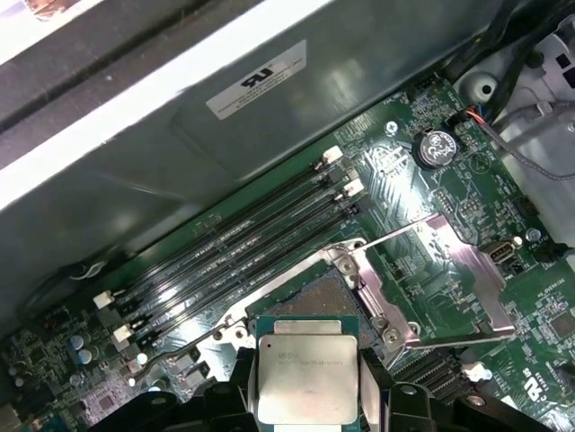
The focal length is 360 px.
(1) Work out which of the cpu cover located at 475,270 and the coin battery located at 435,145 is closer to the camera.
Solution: the cpu cover
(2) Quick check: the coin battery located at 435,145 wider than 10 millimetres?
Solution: yep
